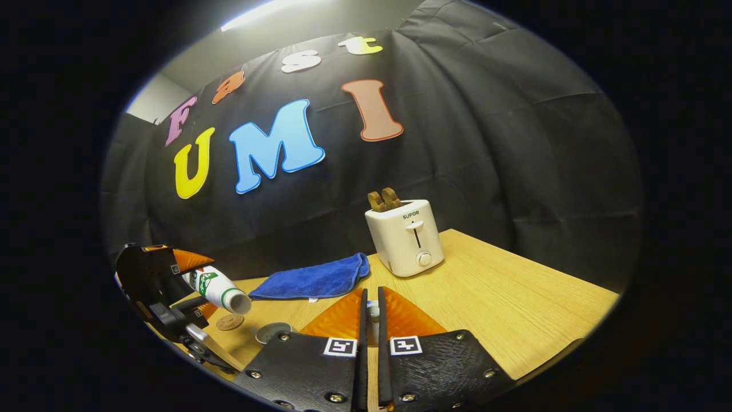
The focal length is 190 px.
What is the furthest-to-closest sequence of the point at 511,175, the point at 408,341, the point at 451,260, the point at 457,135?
the point at 457,135 > the point at 511,175 > the point at 451,260 > the point at 408,341

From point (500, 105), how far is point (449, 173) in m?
0.34

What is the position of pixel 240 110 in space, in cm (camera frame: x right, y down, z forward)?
(-56.4, -51.2, 54.9)

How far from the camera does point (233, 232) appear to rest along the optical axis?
0.57 meters

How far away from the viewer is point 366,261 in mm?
495

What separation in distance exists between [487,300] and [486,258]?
0.468ft

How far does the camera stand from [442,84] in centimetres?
49.9

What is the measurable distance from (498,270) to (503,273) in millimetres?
15

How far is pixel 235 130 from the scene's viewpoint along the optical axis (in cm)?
55.0

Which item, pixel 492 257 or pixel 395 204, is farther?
pixel 395 204

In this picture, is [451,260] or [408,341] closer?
[408,341]

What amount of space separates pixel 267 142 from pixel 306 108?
0.21 meters

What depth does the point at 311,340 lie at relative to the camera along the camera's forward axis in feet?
0.20

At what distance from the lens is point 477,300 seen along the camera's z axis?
0.682 feet

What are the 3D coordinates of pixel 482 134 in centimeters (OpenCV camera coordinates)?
(36.9, -27.8, 45.0)

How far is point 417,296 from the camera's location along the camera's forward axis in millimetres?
285

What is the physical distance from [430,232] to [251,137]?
720mm

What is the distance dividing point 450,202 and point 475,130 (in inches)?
12.00

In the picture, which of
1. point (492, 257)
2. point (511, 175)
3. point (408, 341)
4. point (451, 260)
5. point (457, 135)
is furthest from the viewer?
point (457, 135)

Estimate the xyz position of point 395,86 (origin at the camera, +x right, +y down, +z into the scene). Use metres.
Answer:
(0.122, -0.605, 0.604)

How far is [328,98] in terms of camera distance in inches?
22.78

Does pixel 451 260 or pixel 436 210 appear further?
pixel 436 210

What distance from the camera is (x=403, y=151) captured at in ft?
2.04
